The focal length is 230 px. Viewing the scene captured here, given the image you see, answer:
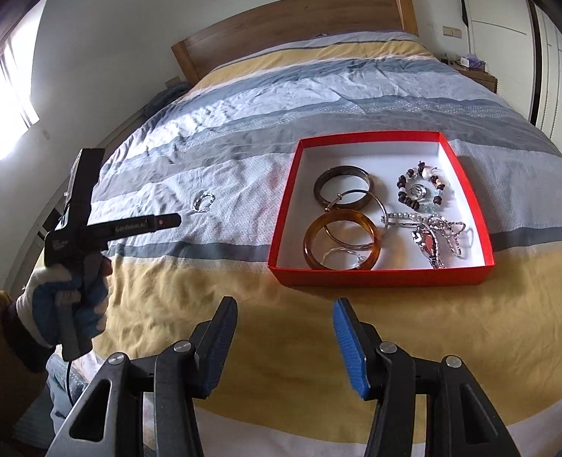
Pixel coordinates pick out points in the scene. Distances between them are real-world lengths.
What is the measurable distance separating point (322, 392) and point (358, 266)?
0.377ft

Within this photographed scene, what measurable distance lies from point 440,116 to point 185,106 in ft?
4.023

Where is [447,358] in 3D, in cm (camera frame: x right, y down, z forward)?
(6.2, 4.7, 5.9)

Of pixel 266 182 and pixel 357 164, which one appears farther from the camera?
pixel 266 182

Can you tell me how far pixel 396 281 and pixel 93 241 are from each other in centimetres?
26.8

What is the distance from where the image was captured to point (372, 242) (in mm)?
214

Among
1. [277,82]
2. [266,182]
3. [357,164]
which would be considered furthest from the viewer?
[277,82]

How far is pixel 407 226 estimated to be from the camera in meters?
0.217

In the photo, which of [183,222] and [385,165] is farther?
[183,222]

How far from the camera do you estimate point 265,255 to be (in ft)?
0.826

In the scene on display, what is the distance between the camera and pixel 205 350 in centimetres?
7.3

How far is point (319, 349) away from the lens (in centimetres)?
16.6

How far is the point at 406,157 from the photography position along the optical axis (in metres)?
0.276

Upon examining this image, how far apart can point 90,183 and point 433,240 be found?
0.334m

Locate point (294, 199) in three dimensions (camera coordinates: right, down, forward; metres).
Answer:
(0.016, -0.034, 0.268)

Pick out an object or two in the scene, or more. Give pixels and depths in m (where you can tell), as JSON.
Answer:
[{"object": "red box", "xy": [377, 277], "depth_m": 0.171}, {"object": "amber bangle", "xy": [341, 239]}]

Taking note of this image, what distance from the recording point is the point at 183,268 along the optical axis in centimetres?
27.4

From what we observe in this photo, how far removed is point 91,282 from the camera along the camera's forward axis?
0.175 meters
